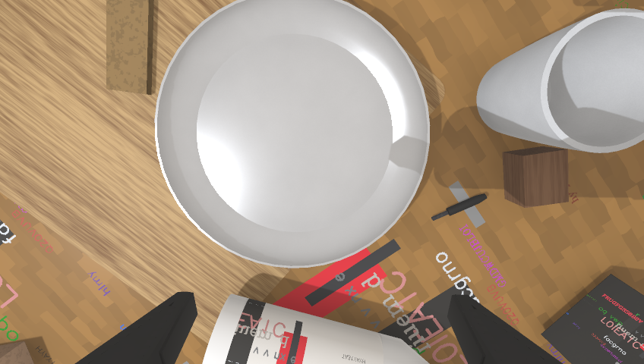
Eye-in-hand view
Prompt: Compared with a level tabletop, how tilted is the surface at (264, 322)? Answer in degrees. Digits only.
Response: 70

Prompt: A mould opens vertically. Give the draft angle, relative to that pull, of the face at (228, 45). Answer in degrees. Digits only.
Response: 63

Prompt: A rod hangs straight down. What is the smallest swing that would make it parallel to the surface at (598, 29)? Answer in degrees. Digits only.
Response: 2

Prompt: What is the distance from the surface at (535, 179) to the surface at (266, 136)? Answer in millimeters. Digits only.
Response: 201

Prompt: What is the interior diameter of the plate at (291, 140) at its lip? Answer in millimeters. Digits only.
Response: 198

